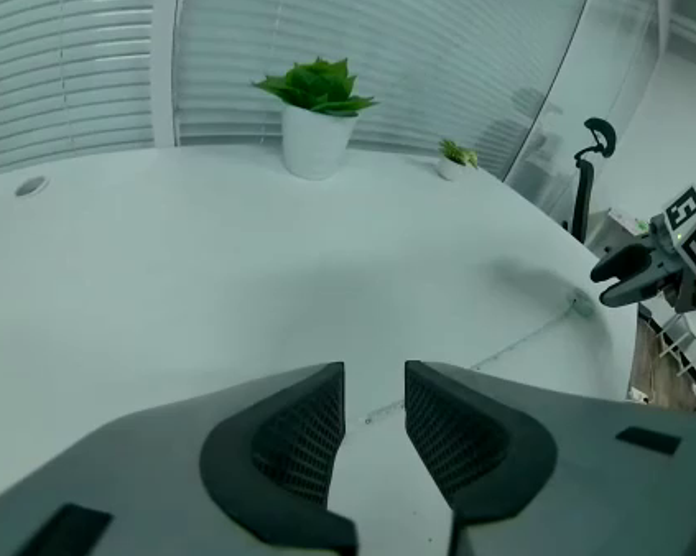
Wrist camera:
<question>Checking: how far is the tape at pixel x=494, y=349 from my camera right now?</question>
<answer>It's roughly 21.2 cm from the lens.</answer>
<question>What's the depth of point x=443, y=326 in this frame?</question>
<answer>Close to 22.0 cm.</answer>
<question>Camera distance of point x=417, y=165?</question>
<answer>50.2 cm from the camera.</answer>
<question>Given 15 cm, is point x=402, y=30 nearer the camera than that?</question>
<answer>No.</answer>
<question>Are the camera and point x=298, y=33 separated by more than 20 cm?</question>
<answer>Yes.</answer>
